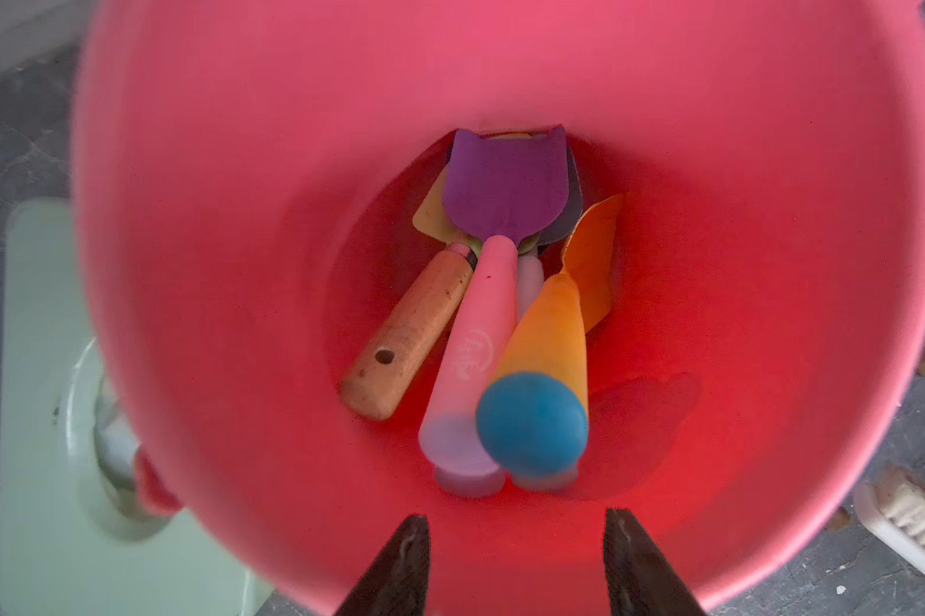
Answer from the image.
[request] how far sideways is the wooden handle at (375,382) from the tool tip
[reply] left: 5.1 centimetres
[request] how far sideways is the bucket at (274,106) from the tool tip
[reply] left: 6.9 centimetres
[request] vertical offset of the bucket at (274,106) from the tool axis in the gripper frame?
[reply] up: 8.8 centimetres
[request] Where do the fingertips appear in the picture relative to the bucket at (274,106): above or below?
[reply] below
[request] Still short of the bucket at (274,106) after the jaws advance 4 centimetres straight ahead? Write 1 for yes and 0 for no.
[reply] 1
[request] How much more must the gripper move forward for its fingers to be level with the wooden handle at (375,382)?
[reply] 5.3 centimetres
